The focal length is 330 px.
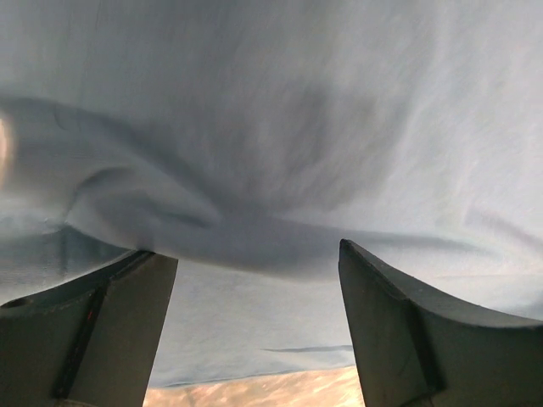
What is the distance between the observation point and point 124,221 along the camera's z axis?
0.139 metres

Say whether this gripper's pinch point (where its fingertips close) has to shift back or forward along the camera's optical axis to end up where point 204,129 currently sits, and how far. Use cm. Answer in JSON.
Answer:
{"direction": "back", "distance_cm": 2.4}

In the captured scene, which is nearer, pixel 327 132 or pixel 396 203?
pixel 327 132

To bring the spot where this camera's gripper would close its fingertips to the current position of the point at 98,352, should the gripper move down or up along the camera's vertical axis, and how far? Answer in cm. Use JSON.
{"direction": "down", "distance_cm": 2.0}

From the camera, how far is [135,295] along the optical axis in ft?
0.346

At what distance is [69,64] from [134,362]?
9.5cm

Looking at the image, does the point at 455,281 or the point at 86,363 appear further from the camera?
the point at 455,281

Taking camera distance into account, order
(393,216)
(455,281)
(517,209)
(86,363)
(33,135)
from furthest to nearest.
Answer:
(455,281)
(517,209)
(393,216)
(33,135)
(86,363)

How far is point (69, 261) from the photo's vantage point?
0.142 meters

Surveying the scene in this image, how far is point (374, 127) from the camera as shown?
14.6 centimetres

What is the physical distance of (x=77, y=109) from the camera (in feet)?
0.355

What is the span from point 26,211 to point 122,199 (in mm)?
34

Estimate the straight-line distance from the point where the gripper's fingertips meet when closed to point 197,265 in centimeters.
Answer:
3.6

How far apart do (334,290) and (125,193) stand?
0.143 m

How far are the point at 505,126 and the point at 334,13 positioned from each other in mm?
120

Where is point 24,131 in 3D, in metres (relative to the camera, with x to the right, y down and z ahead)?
(-0.081, -0.024, 0.108)

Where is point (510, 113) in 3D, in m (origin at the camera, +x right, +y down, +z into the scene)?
(0.124, -0.048, 0.169)

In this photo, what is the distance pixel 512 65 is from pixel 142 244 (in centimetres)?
18.8

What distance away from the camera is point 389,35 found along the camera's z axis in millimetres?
126

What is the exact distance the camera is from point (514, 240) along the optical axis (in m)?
0.229

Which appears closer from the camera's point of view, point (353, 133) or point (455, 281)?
point (353, 133)

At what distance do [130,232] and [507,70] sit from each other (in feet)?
0.613

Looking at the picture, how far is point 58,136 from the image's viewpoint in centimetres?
11.2

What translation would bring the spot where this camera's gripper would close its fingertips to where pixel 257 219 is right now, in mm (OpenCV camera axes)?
(0, -11, 8)

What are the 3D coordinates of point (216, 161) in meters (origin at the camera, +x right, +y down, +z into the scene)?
(-0.021, -0.018, 0.133)

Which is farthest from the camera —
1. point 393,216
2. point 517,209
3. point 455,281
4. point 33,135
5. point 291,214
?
point 455,281

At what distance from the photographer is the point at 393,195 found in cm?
17.3
